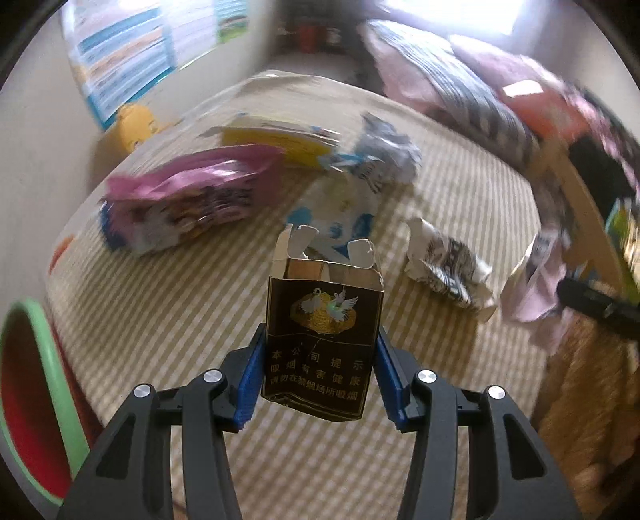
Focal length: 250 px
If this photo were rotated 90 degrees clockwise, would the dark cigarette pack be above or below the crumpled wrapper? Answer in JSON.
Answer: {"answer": "above"}
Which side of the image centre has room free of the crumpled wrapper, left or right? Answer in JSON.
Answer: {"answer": "left"}
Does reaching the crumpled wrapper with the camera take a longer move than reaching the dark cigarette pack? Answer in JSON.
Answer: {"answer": "yes"}
